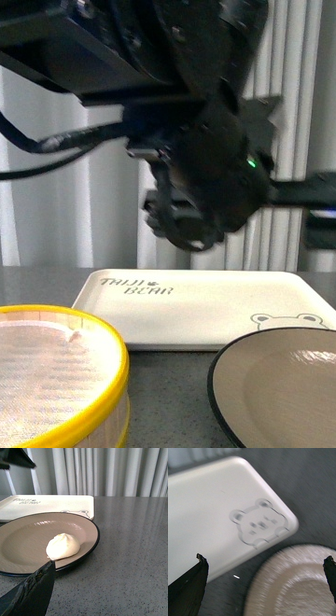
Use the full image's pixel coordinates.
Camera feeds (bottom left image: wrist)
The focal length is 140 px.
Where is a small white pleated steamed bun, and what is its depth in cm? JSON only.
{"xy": [63, 546], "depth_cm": 23.1}
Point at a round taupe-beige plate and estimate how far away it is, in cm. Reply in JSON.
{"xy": [20, 541], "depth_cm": 30.3}
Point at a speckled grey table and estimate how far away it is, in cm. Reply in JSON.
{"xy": [143, 536], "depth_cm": 38.5}
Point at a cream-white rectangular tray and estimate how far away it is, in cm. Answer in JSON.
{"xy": [38, 506], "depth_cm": 56.6}
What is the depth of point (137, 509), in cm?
57.4
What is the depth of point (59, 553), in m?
0.232
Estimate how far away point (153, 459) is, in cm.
63.3
